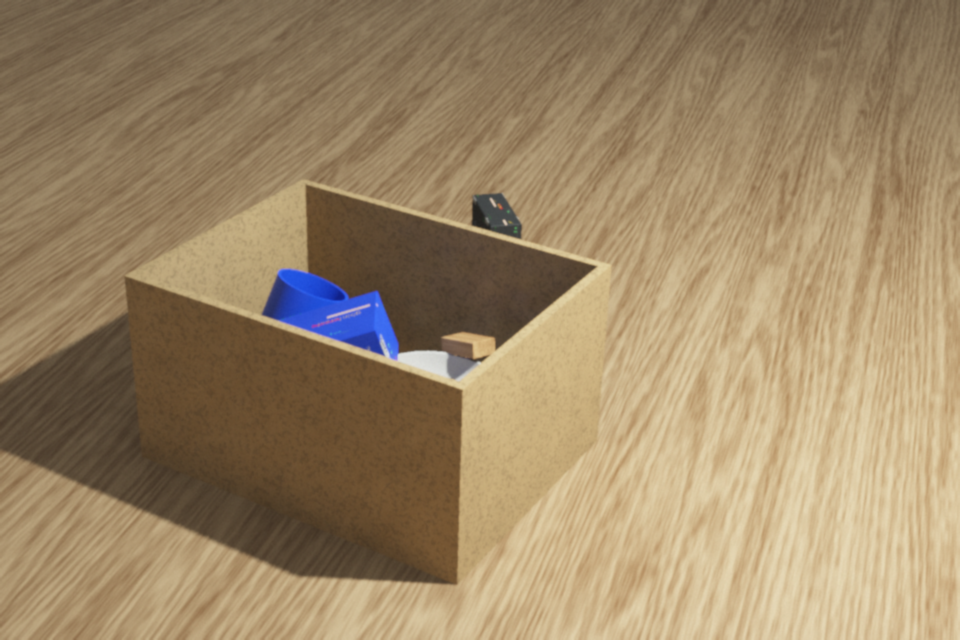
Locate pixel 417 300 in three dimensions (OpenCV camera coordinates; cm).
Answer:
(-7.2, -2.2, 165.9)

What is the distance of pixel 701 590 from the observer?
4.574ft

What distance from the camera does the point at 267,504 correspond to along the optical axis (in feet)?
4.882

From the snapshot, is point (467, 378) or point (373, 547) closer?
point (467, 378)

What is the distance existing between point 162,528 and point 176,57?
1.483 metres

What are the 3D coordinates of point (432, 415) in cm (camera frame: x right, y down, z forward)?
(-4.3, 8.7, 131.7)

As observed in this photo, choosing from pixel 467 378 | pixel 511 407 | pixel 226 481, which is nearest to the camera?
pixel 467 378

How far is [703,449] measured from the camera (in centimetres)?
161.0

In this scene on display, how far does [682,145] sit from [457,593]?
1227 mm

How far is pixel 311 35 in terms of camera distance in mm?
2876

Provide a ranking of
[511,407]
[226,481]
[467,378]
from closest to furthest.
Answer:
[467,378] → [511,407] → [226,481]

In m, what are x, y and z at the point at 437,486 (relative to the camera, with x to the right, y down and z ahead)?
(-0.040, 0.156, 1.350)

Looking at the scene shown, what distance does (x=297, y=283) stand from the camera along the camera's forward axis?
5.220ft

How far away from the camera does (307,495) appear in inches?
57.09

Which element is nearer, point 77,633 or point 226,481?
point 77,633

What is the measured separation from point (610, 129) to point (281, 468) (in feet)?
3.931

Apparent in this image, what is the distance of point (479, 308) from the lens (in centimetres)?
161.6

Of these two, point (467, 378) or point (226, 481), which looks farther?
point (226, 481)

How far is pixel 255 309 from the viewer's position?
5.435 ft

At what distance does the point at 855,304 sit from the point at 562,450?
592 mm

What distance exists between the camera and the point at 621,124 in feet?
8.176

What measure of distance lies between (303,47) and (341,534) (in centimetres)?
156.4

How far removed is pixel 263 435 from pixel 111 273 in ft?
1.952
